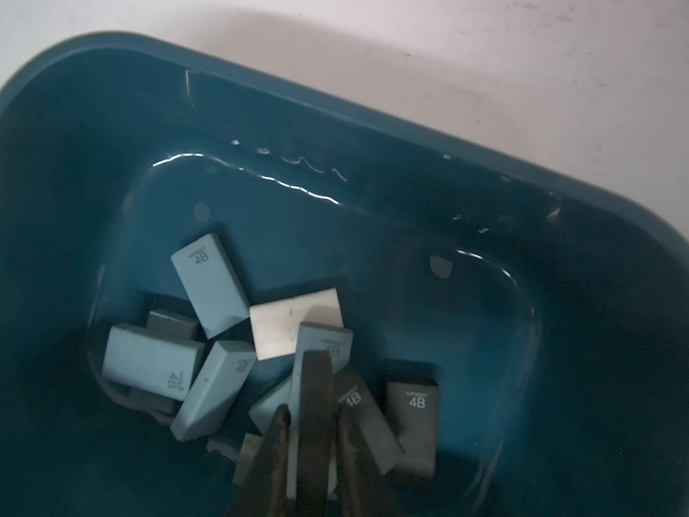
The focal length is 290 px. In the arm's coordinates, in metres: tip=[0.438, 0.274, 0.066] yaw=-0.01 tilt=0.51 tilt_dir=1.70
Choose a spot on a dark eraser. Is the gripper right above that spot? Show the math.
Dark eraser: pixel (352, 393)
Spot straight below the gripper: (309, 422)
Error right in the image ~ 0.016 m
Error up in the image ~ -0.001 m
Image right, in the arm's axes = (cos(yaw), sin(yaw)) = (cos(-0.01), sin(-0.01)) = (1.000, -0.010)
Image up, in the arm's axes = (-sin(yaw), cos(yaw)) = (0.010, 1.000)
Move = error right * image right + error up * image up = 0.016 * (1.000, -0.010) + (-0.001) * (0.010, 1.000) = (0.016, -0.001) m
Target = tip + move = (0.438, 0.274) + (0.016, -0.001) = (0.454, 0.273) m
Distance to move = sqrt(0.016**2 + (-0.001)**2) = 0.016 m
Lined up (within 0.02 m)? 0.016 < 0.02, so yes
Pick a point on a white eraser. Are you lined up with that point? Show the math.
White eraser: pixel (277, 316)
Spot straight below the gripper: (309, 422)
Error right in the image ~ -0.019 m
Error up in the image ~ 0.025 m
Image right, in the arm's axes = (cos(yaw), sin(yaw)) = (cos(-0.01), sin(-0.01)) = (1.000, -0.010)
Image up, in the arm's axes = (-sin(yaw), cos(yaw)) = (0.010, 1.000)
Move = error right * image right + error up * image up = -0.019 * (1.000, -0.010) + 0.025 * (0.010, 1.000) = (-0.019, 0.025) m
Target = tip + move = (0.438, 0.274) + (-0.019, 0.025) = (0.419, 0.299) m
Distance to move = sqrt((-0.019)**2 + 0.025**2) = 0.031 m
Lined up (within 0.02 m)? 0.031 >= 0.02, so no
